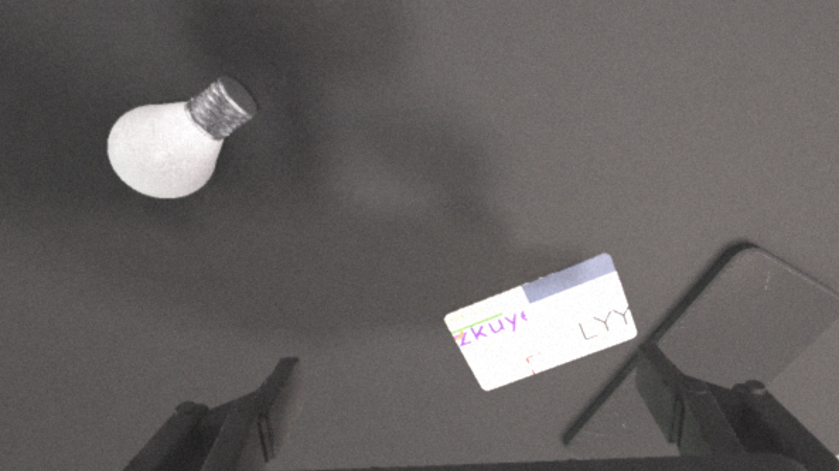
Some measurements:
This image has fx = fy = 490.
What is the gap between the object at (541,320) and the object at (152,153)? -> 4.7 in
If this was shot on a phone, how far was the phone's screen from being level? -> 26 degrees
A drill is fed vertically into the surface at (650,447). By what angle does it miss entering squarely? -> 0 degrees
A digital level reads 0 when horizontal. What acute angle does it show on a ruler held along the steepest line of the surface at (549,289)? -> 0 degrees
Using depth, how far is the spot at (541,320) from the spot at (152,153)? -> 7.0 in
